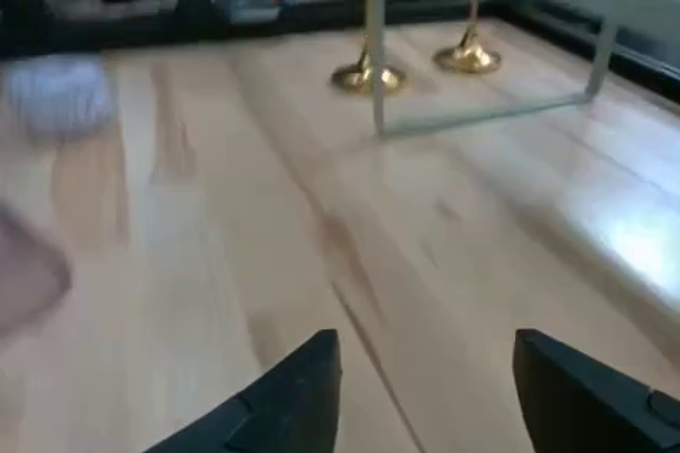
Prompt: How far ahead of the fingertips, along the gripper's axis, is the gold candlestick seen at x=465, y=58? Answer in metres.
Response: 0.432

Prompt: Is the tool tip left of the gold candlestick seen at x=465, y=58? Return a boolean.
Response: true

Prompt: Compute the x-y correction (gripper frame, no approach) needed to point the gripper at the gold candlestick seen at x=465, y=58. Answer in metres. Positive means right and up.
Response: (0.062, 0.080)

